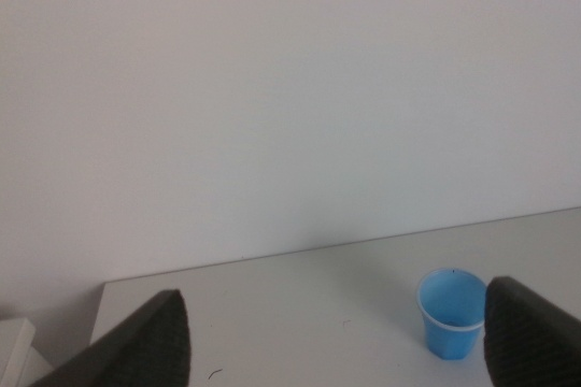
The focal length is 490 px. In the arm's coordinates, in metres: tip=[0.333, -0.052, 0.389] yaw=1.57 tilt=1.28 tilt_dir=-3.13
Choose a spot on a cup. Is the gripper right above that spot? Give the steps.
Cup: pixel (452, 315)
Going straight down, the gripper lands: below the image
Error right in the image ≈ 0.104 m
Error up in the image ≈ 0.241 m
Image right, in the arm's axes = (cos(yaw), sin(yaw)) = (cos(1.57), sin(1.57)) = (0.001, 1.000)
Image up, in the arm's axes = (-sin(yaw), cos(yaw)) = (-1.000, 0.001)
Move = error right * image right + error up * image up = 0.104 * (0.001, 1.000) + 0.241 * (-1.000, 0.001) = (-0.241, 0.104) m
New position = tip + move = (0.333, -0.052) + (-0.241, 0.104) = (0.092, 0.052) m
Distance to move = sqrt((-0.241)^2 + 0.104^2) = 0.262 m
Lined up (within 0.02 m)? 0.262 >= 0.02, so no
